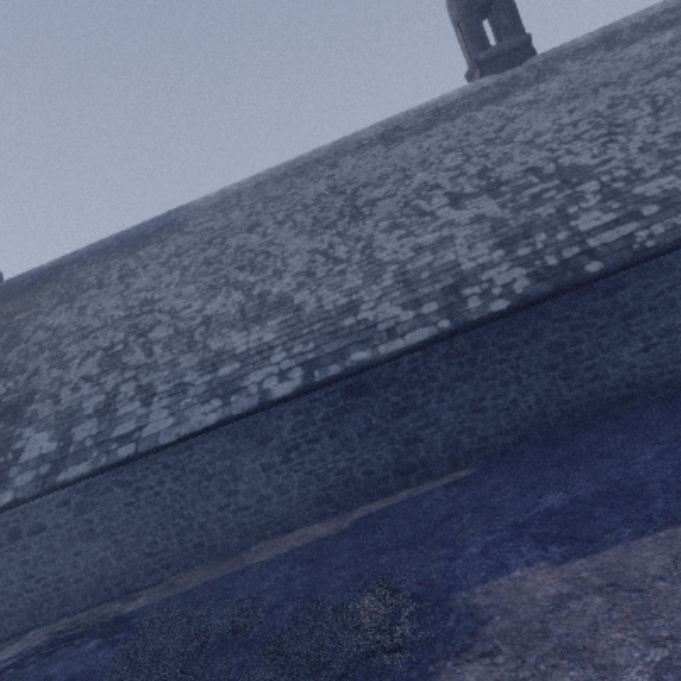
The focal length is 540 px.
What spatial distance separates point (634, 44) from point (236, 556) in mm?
17692

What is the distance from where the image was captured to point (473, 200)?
43.9 ft

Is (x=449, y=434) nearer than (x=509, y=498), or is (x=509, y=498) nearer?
(x=509, y=498)

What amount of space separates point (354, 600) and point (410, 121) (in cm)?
1422

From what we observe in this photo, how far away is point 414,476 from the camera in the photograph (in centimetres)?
1151

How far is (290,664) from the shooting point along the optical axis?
253 inches

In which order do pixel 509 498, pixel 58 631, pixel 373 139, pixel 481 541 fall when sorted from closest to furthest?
pixel 481 541 < pixel 509 498 < pixel 58 631 < pixel 373 139

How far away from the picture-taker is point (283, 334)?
41.1 feet

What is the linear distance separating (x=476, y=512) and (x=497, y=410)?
2.67 metres

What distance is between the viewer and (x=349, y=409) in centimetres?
1149

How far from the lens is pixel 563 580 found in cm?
659

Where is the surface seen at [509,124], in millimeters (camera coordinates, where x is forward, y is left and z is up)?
(15184, -4743, 6059)

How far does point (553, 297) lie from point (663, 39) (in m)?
10.3

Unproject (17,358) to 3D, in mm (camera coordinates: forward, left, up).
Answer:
(15392, 9025, -501)

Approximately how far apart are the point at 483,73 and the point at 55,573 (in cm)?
1798

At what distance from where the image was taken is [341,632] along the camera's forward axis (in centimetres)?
685

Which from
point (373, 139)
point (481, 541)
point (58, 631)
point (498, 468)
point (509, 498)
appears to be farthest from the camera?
point (373, 139)

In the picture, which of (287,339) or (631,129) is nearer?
(287,339)

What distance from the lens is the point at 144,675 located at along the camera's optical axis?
744cm

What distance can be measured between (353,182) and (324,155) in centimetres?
212

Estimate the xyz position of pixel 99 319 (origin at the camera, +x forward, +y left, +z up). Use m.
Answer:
(15.29, 6.72, 0.59)

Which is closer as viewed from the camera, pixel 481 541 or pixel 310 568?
pixel 481 541

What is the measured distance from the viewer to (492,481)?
33.5 ft
